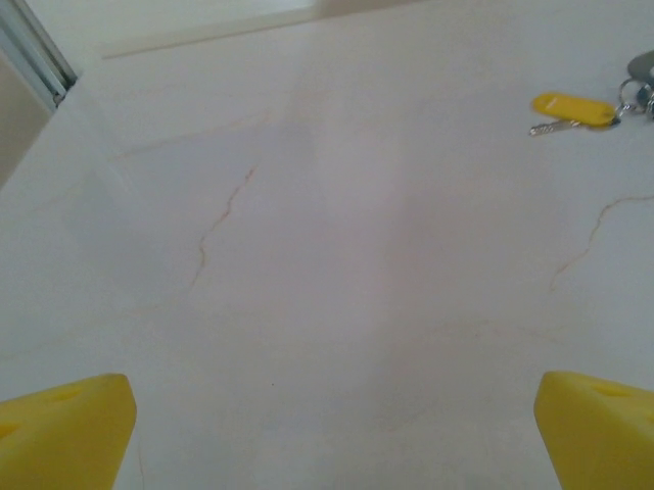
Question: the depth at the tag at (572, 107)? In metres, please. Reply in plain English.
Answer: The depth is 0.257 m.

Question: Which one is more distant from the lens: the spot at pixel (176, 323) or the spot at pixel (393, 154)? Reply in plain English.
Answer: The spot at pixel (393, 154) is further.

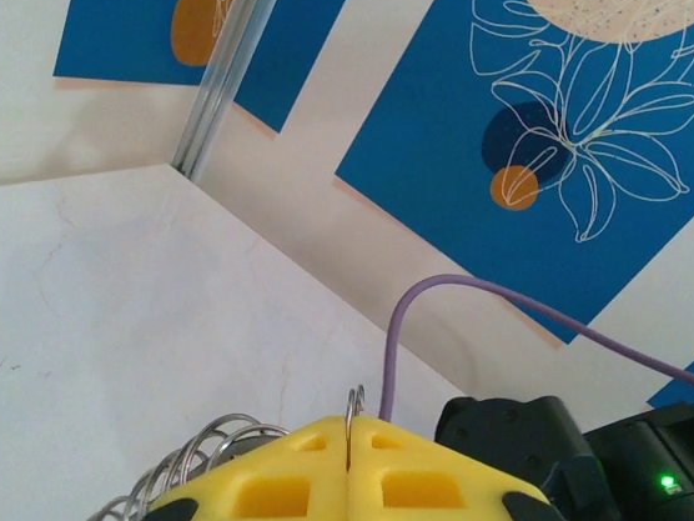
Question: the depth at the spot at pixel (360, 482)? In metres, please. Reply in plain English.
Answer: The depth is 0.067 m.

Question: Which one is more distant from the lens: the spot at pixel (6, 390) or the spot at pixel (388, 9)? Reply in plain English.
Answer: The spot at pixel (388, 9) is further.

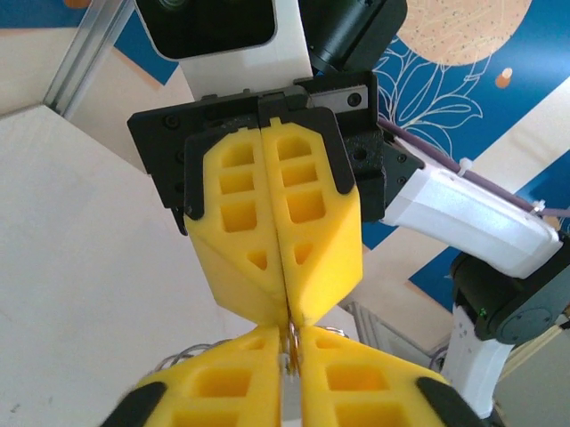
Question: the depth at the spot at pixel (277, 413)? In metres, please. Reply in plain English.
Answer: The depth is 0.060 m.

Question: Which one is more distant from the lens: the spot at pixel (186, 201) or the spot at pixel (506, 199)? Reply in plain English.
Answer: The spot at pixel (506, 199) is further.

